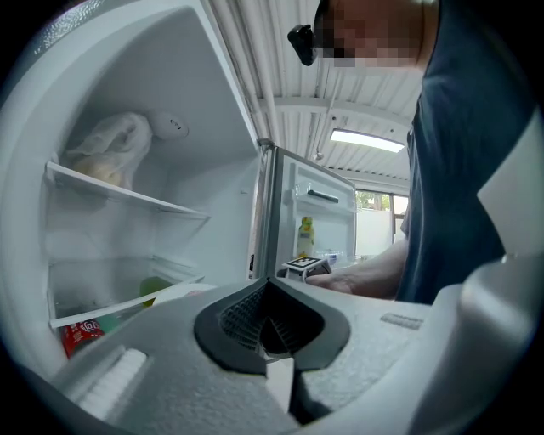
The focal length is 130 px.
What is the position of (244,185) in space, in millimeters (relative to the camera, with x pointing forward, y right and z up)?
(406, -88, 101)

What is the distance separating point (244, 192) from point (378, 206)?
388.6cm

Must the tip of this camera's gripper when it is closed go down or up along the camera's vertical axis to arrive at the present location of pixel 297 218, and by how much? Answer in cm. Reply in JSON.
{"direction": "up", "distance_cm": 4.7}

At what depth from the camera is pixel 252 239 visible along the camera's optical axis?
38.0 cm

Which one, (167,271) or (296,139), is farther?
(296,139)

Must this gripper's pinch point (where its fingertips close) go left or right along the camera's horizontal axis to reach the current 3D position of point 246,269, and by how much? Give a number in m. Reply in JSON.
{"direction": "left", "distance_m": 0.085}

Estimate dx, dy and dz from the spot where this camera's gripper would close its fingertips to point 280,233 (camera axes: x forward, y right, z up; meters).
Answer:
(0.270, 0.018, 0.003)

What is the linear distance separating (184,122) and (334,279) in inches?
17.95

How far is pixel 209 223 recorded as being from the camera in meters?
0.400

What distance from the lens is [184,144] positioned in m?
0.323

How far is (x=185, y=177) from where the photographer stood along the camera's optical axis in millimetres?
437

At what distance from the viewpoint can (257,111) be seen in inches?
48.35

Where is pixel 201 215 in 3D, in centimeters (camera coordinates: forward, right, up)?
(40.5, -24.0, 0.4)

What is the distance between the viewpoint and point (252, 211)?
0.392m

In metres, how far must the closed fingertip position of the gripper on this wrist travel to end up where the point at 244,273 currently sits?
0.301

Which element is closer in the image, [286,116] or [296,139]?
[286,116]

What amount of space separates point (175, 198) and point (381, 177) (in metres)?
4.047

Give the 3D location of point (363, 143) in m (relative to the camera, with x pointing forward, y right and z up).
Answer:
(1.387, 1.253, 1.003)

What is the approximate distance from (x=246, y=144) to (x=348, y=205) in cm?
50.9

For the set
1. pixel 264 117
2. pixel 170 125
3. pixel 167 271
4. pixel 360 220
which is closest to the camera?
pixel 170 125

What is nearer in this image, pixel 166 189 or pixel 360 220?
pixel 166 189

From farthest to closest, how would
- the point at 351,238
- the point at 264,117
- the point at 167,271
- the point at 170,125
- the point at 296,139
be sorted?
the point at 296,139 → the point at 264,117 → the point at 351,238 → the point at 167,271 → the point at 170,125

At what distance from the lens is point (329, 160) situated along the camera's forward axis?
2.560 metres

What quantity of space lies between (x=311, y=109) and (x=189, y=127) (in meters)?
1.635

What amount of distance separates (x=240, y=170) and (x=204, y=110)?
0.707 ft

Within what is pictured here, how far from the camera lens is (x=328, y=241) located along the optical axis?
0.470 m

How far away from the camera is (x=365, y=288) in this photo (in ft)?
0.456
